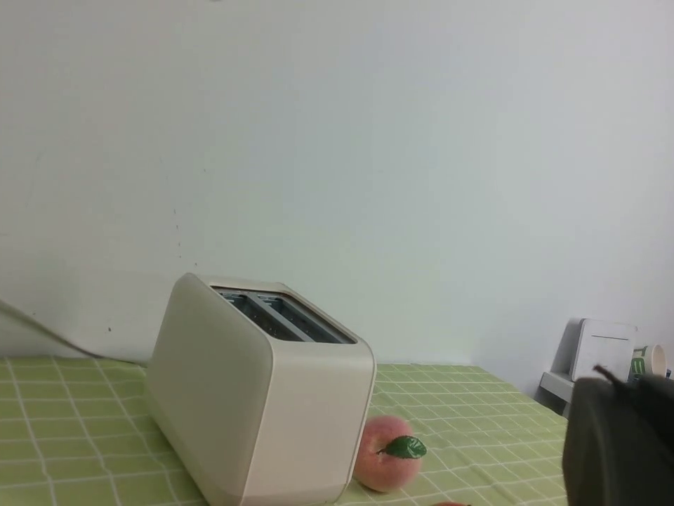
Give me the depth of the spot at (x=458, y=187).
106.5 cm
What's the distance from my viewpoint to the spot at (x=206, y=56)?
78.5 cm
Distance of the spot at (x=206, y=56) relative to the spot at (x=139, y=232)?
23.2 cm
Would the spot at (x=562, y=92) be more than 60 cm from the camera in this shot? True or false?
true
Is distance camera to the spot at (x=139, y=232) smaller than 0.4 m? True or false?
false
